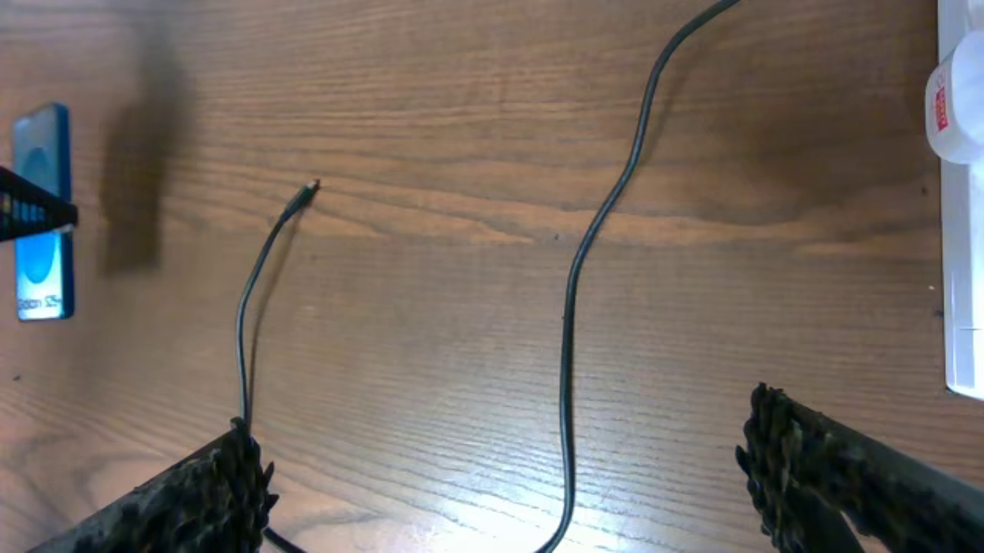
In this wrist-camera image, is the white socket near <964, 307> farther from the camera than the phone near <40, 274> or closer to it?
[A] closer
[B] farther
A
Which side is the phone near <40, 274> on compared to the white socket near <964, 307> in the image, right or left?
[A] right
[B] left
B
